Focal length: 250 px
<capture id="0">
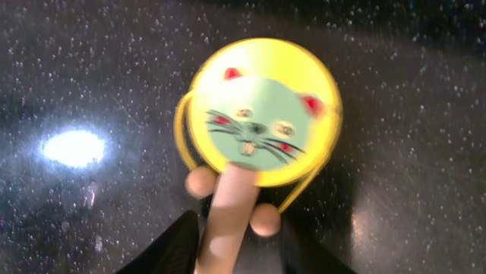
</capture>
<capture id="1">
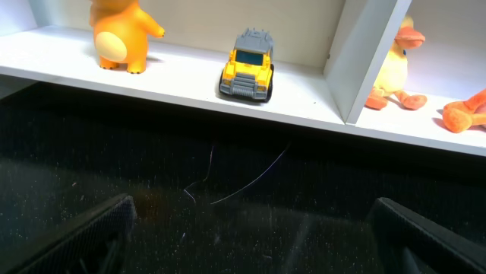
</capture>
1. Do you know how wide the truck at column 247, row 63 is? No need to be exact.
0.05 meters
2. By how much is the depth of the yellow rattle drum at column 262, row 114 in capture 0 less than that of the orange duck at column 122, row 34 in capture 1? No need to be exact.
0.21 meters
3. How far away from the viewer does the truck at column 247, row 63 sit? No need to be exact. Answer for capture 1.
0.29 meters
